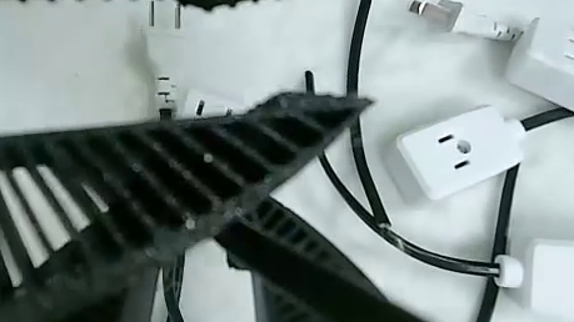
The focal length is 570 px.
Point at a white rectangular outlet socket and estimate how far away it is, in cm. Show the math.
Location: (455, 150)
Edge pixels: (402, 173), (526, 130)
Apparent size = √((526 - 402)² + (173 - 130)²) = 131 px
Physical size ≈ 5.7 cm
Depth = focal length · physical size / apparent size = 570 · 5.7 / 131 = 24.8 cm
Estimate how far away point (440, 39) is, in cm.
27.8
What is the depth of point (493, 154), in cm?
22.8
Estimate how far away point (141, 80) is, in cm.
27.7
